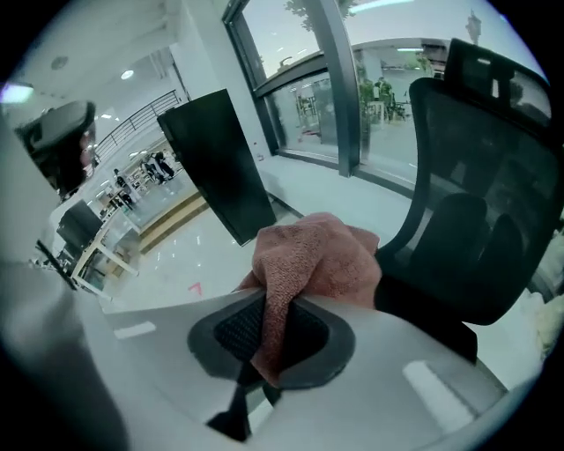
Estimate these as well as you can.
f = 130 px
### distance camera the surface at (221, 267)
The surface at (221, 267) has a depth from the camera of 105.1 cm.

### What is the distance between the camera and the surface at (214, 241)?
The surface at (214, 241) appears at a camera distance of 127.7 cm.

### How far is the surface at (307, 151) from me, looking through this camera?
The range from the camera to the surface at (307, 151) is 108.6 cm.

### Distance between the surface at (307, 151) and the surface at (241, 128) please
The direct distance between the surface at (307, 151) and the surface at (241, 128) works out to 64.2 cm.

